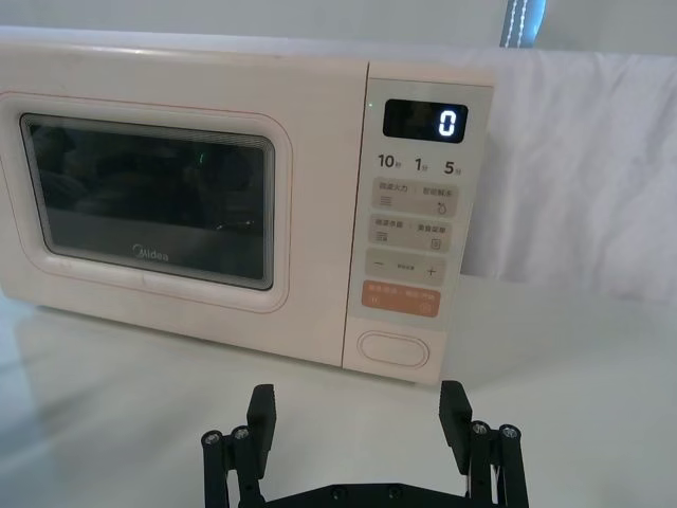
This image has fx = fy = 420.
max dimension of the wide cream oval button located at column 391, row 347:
57 mm
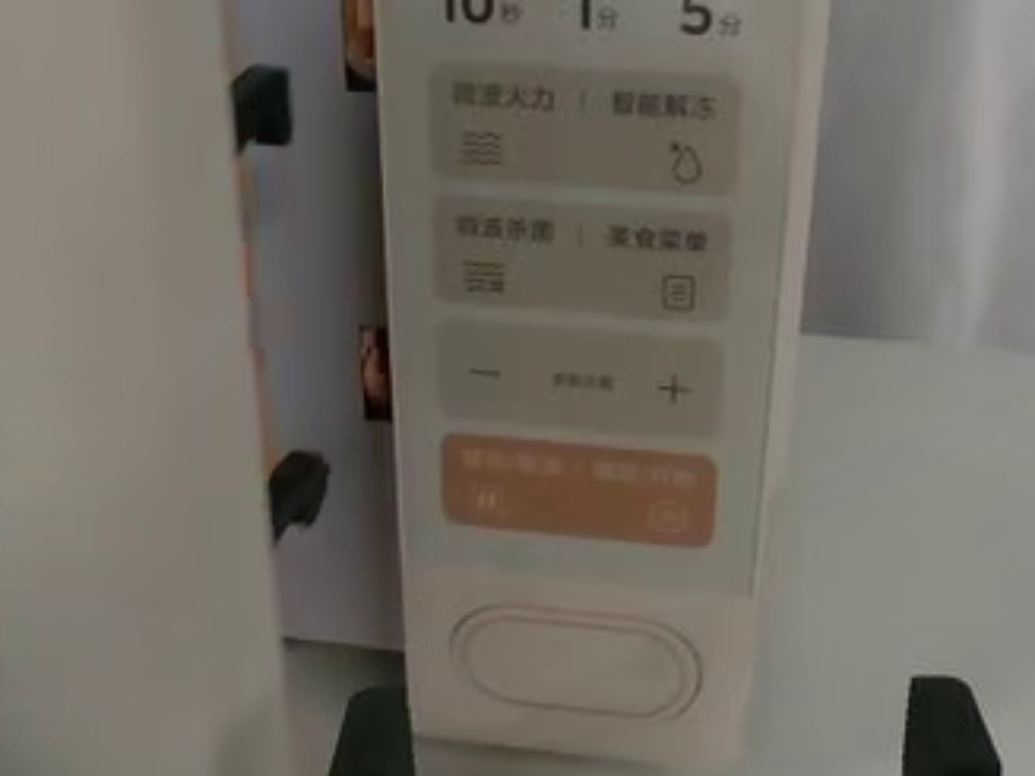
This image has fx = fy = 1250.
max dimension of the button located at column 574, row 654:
57 mm
